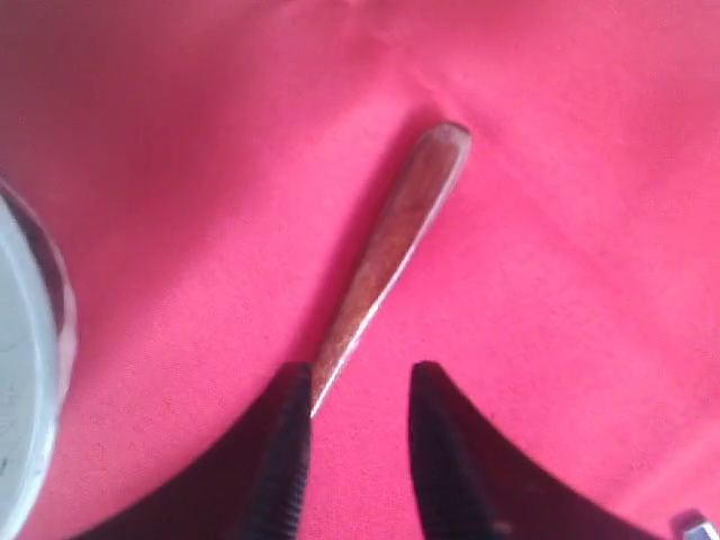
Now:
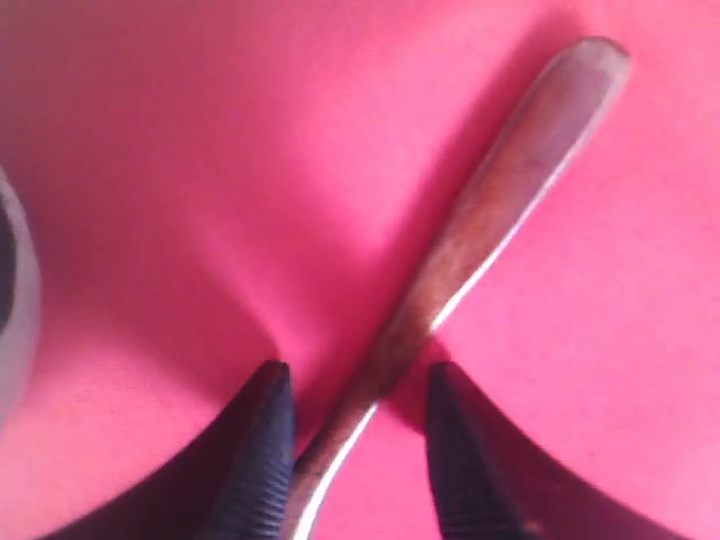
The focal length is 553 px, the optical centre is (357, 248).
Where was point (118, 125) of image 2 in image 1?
[131, 200]
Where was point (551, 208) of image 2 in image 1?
[435, 235]
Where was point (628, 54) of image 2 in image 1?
[468, 132]
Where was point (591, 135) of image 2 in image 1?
[452, 184]
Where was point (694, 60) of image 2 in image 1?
[516, 130]
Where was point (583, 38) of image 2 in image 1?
[438, 123]
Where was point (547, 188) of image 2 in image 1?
[428, 221]
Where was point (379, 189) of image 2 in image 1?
[315, 231]
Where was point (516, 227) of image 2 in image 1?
[411, 250]
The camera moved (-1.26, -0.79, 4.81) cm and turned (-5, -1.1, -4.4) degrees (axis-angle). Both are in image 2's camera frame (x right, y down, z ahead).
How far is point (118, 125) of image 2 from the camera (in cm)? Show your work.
Match in image 1: (131, 200)
Lens distortion: small
With the camera's turn undone = (131, 200) rotated by (5, 1.1, 4.4) degrees = (147, 134)
Disparity in x = 147 - 118 = 29 px
Pixels from centre = 147 - 357 = -210 px
Depth = (focal length · move right - pixels from centre · move ahead) / disparity = (553 · (-1.26) - (-210) · 4.81) / 29 = (-696.78 - (-1010.1)) / 29 = 313.32 / 29 = 10.8 cm
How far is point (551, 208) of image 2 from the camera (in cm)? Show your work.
Match in image 1: (435, 235)
Lens distortion: small
With the camera's turn undone = (435, 235) rotated by (5, 1.1, 4.4) degrees = (449, 193)
Disparity in x = 449 - 551 = -102 px
Pixels from centre = 449 - 357 = 92 px
Depth = (focal length · move right - pixels from centre · move ahead) / disparity = (553 · (-1.26) - 92 · 4.81) / (-102) = (-696.78 - 442.52) / (-102) = -1139.3 / (-102) = 11.2 cm
